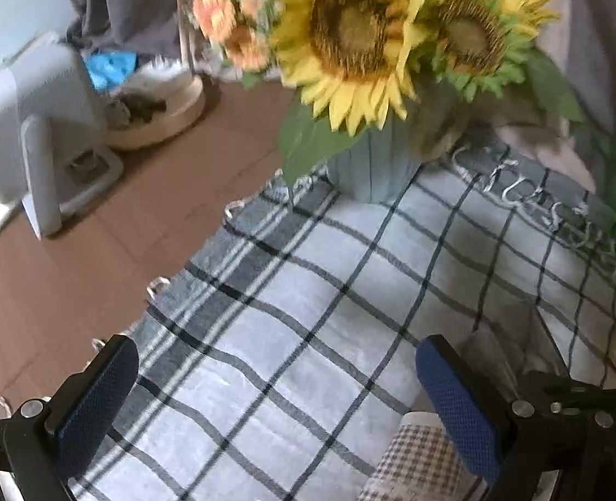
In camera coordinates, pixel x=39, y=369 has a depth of 229 mm.
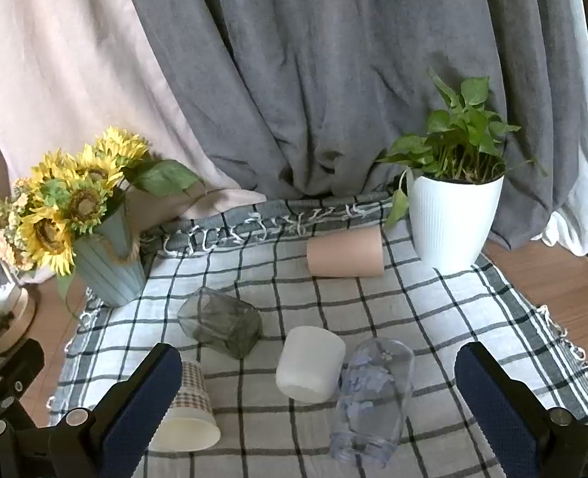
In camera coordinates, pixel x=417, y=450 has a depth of 267 mm.
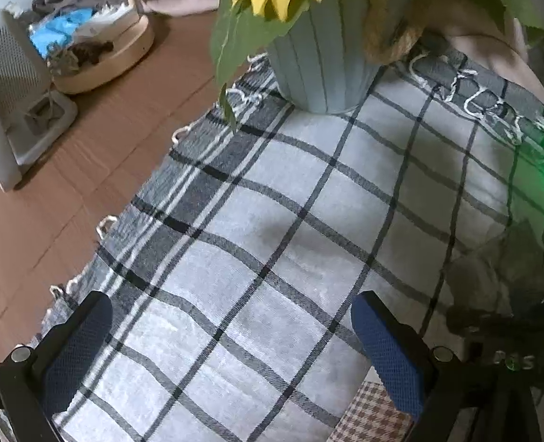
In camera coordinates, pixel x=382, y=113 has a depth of 259 mm.
